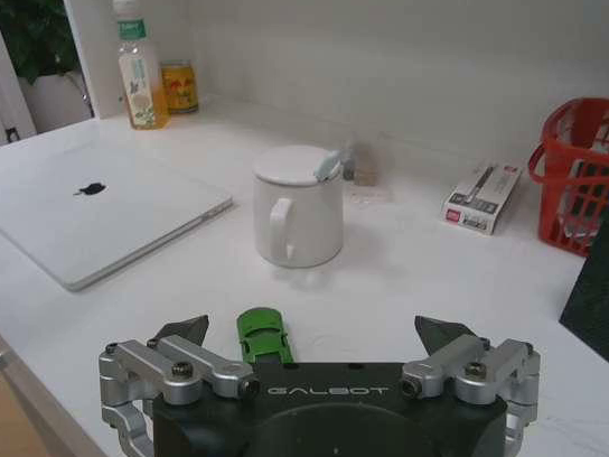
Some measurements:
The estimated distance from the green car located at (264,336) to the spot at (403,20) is 19.6 in.
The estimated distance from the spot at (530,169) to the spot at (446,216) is 3.8 in.
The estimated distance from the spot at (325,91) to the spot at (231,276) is 17.3 in.
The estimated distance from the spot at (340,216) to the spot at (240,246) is 4.4 in.
